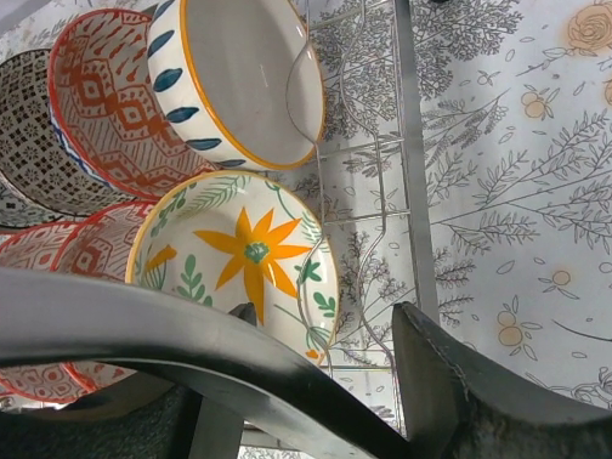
- fingertip-to-orange flower at 255,248 distance: 14.8cm
- left/right shift for the flower bowl at 226,32: 5.2cm to the left
- tool tip to the flower bowl at 226,32 along axis: 16.5cm
